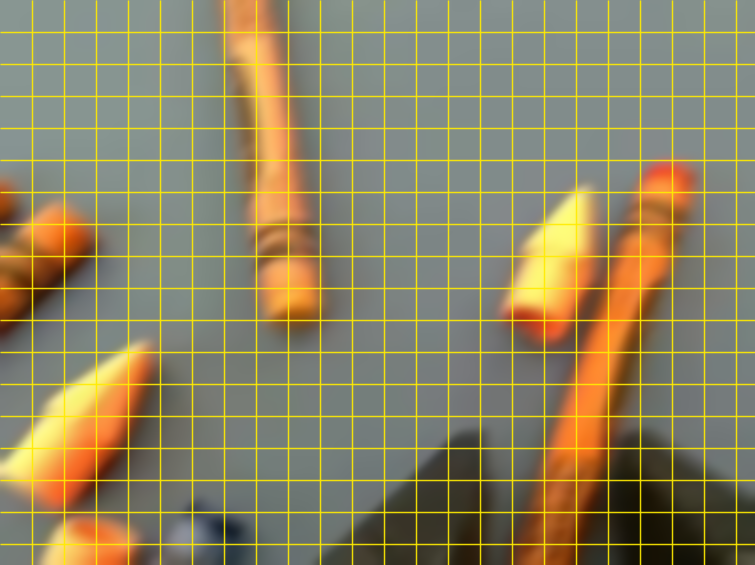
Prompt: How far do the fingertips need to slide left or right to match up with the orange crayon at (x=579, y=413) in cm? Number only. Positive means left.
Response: -0.4

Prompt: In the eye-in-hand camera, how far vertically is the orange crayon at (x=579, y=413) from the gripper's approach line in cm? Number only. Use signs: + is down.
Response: -0.9

